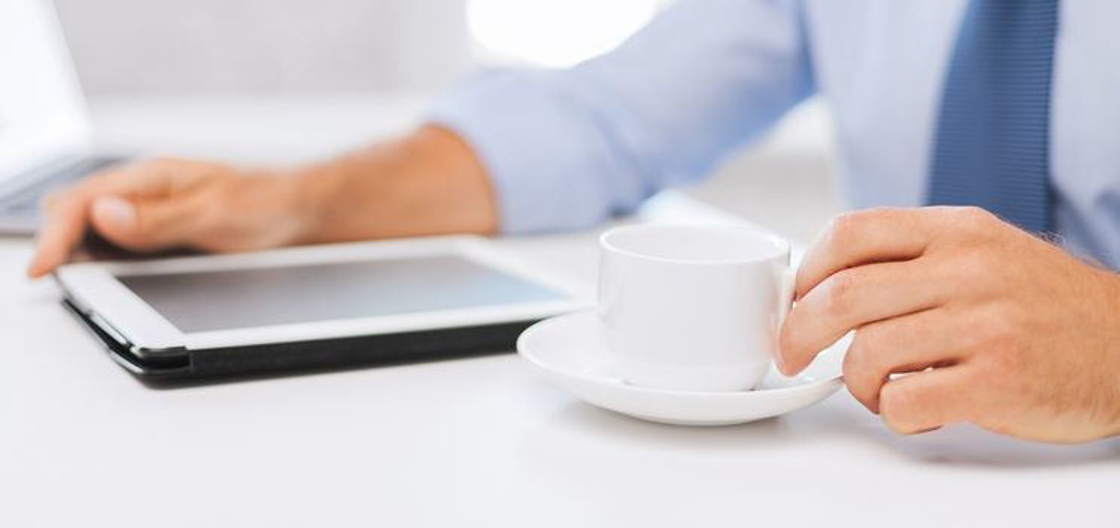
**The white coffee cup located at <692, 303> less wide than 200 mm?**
Yep.

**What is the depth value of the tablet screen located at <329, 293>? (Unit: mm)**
About 973 mm from the camera.

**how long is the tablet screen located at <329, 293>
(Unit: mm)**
It measures roughly 222 mm.

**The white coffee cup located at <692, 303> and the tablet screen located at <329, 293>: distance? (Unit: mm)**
Looks like 247 mm.

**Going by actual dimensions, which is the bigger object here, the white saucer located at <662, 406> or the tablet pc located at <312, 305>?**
The tablet pc is the bigger object.

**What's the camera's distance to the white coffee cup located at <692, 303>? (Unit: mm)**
Estimated at 796 mm.

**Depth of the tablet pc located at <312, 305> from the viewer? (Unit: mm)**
944 mm, roughly.

